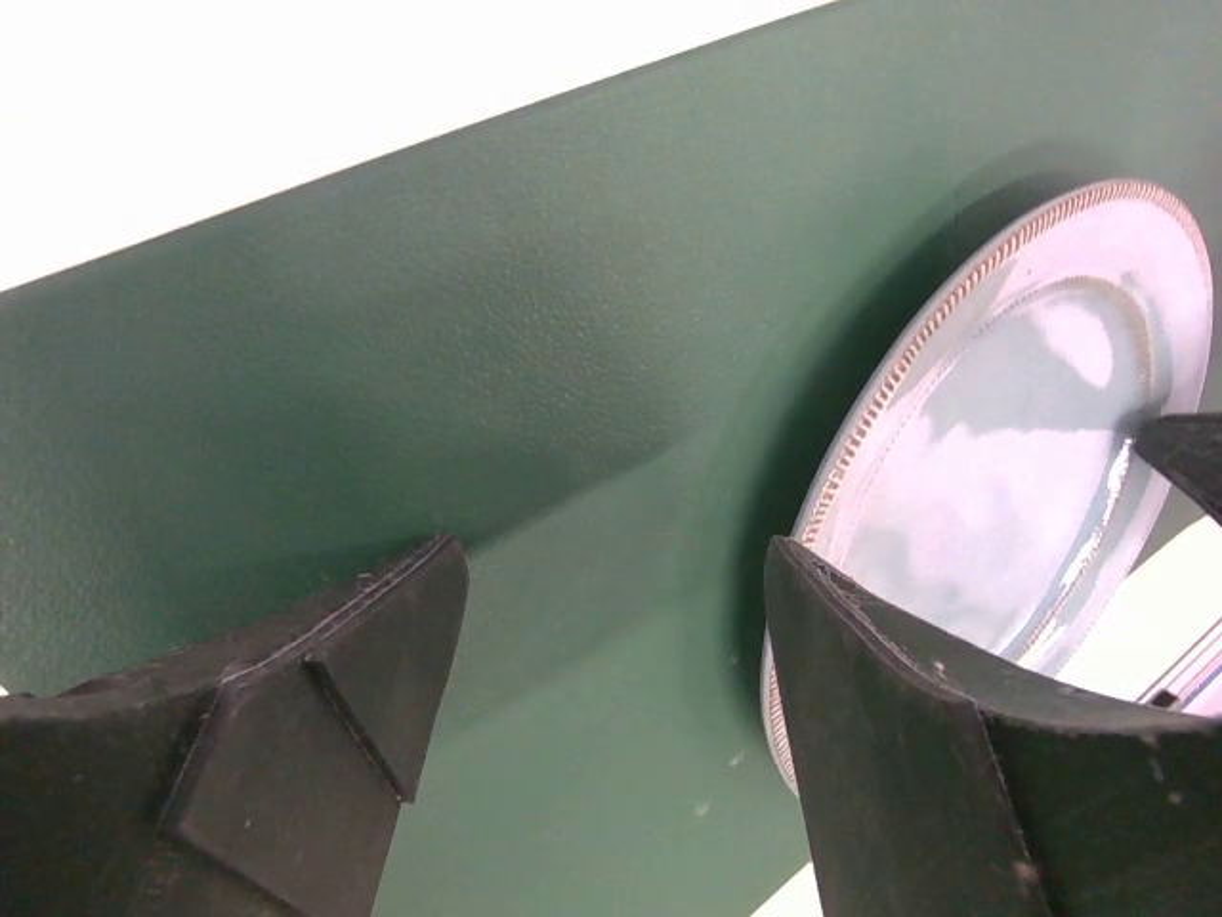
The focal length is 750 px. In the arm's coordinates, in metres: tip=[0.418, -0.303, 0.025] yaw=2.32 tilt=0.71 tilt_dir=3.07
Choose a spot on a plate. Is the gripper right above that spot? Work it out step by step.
Plate: at (982, 495)
Spot straight below the gripper: (565, 519)
Gap right in the picture ≈ 0.156 m
Gap up in the picture ≈ -0.035 m, after correcting for the viewing angle (in raw pixels, the point is above the landing spot)
Picture right, in the arm's axes = (cos(yaw), sin(yaw)) = (cos(2.32), sin(2.32)) = (-0.681, 0.732)
Picture up, in the arm's axes = (-sin(yaw), cos(yaw)) = (-0.732, -0.681)
Move = gap right × picture right + gap up × picture up = 0.156 × (-0.681, 0.732) + (-0.035) × (-0.732, -0.681) = (-0.081, 0.138) m
Goal = tip + move = (0.418, -0.303) + (-0.081, 0.138) = (0.337, -0.165) m
Distance to move = √((-0.081)² + 0.138²) = 0.160 m
Lined up (within 0.02 m)? 0.160 ≥ 0.02, so no
